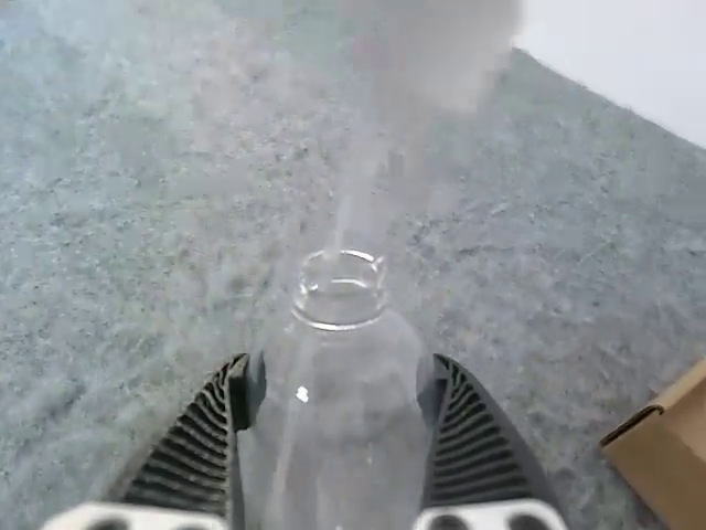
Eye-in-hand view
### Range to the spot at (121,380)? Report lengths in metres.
Roughly 0.239 metres.

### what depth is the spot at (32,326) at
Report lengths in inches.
Roughly 9.9 inches.

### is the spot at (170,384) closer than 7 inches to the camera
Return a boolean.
False

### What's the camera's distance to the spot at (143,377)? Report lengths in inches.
Roughly 9.4 inches.

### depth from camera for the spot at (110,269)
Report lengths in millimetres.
Roughly 273 millimetres.

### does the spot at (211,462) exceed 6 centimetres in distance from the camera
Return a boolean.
True

